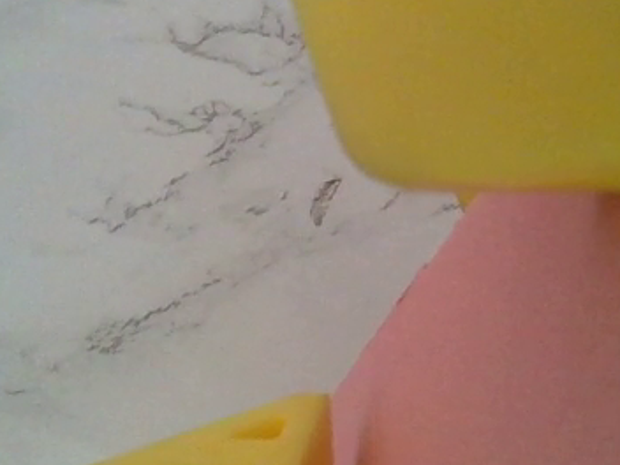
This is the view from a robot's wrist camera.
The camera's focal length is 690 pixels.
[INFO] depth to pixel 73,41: 19 centimeters.
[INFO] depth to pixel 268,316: 16 centimeters.
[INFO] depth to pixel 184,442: 8 centimeters.
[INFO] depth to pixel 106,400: 15 centimeters.
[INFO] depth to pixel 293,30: 20 centimeters.
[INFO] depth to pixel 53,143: 17 centimeters.
